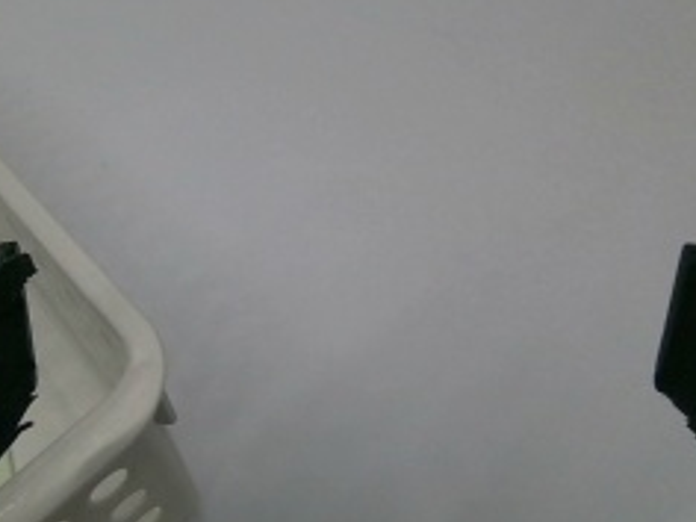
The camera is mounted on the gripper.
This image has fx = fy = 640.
how far away is the spot at <204, 343> from the spot at <272, 423>
(Unit: centimetres)
Looks like 3.6 centimetres.

If you measured from the camera, would the spot at <122, 390> or the spot at <190, 376> be closer?
That's the spot at <122, 390>.

Could you check which is nearer to the camera, the spot at <210, 252> or the spot at <272, 423>?
It's the spot at <272, 423>.

Which is at a greater distance from the camera, the spot at <204, 343> or the spot at <143, 145>?
Looks like the spot at <143, 145>.

please estimate depth for the spot at <650, 399>
(Unit: centimetres)
Maybe 18.8 centimetres.

How far do you reckon the spot at <650, 399> is from the spot at <143, 145> in centimetres?
approx 20.6 centimetres

